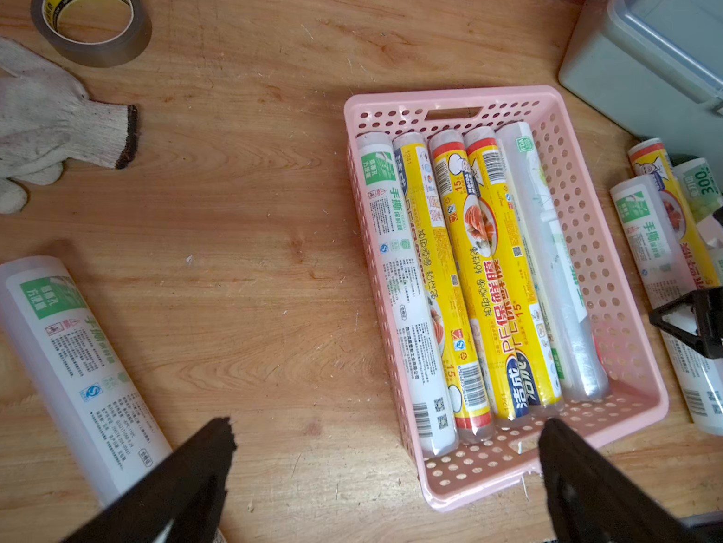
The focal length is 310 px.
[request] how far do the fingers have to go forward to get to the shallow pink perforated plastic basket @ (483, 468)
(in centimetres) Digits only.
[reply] 9.5
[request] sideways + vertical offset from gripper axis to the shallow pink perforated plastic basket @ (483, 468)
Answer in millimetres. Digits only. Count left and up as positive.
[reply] -86, -178
